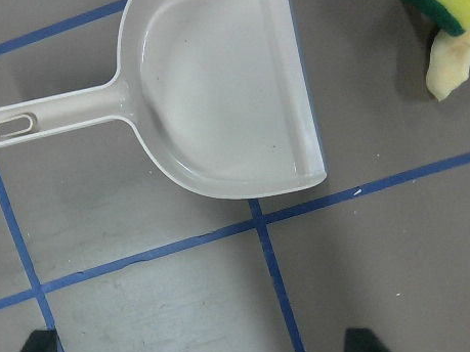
The lateral and vertical move bringing the gripper in line with the handle at [7, 126] is fourteen centimetres to the left and six centimetres up.
The fingertips would draw level with the handle at [7, 126] after a forward move of twenty-four centimetres.
